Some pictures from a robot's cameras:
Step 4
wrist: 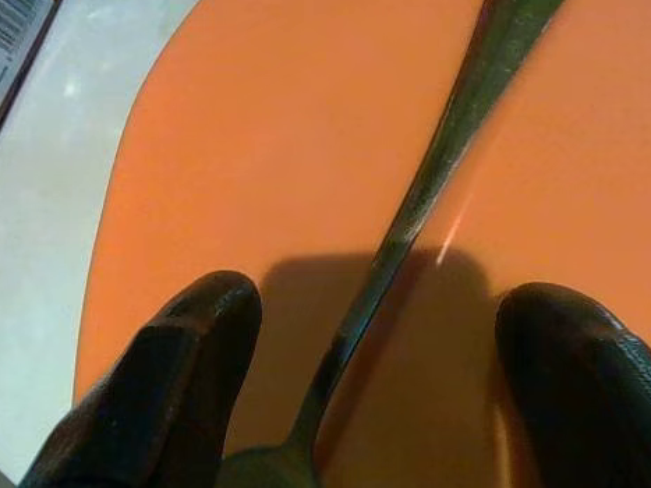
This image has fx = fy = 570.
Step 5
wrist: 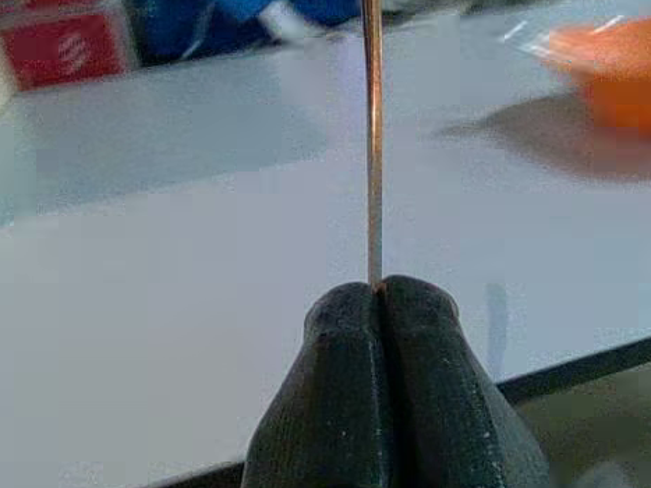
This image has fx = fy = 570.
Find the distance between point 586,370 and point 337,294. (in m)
0.188 m
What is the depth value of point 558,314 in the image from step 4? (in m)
0.091 m
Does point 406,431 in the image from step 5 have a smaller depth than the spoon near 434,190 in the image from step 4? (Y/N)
Y
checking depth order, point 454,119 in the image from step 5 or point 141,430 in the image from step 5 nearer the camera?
point 141,430 in the image from step 5
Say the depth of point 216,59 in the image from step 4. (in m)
0.152 m
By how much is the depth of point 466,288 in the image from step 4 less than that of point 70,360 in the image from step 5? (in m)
0.145 m
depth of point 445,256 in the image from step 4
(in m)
0.111 m
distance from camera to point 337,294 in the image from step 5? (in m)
0.091 m
